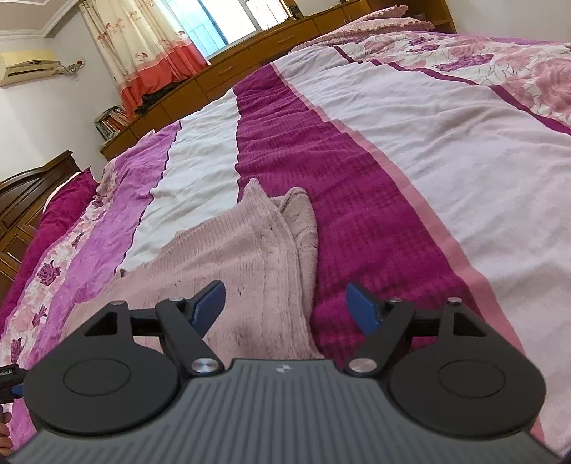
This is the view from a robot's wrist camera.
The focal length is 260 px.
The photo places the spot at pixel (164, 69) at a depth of 2.006 m.
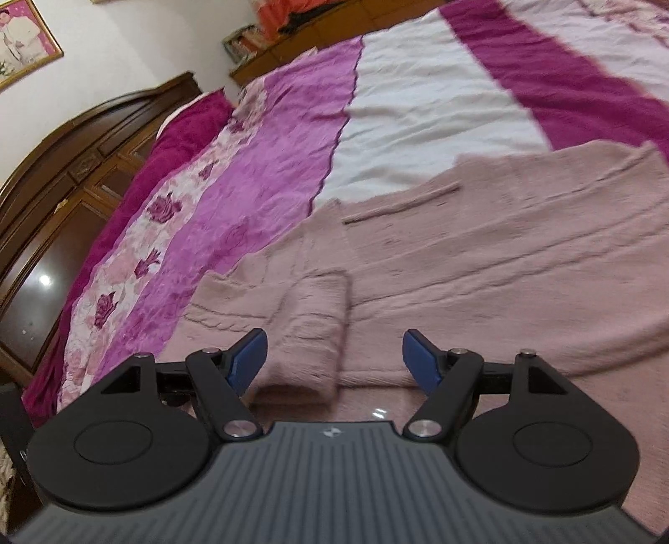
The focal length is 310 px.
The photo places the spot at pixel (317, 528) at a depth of 0.033 m.
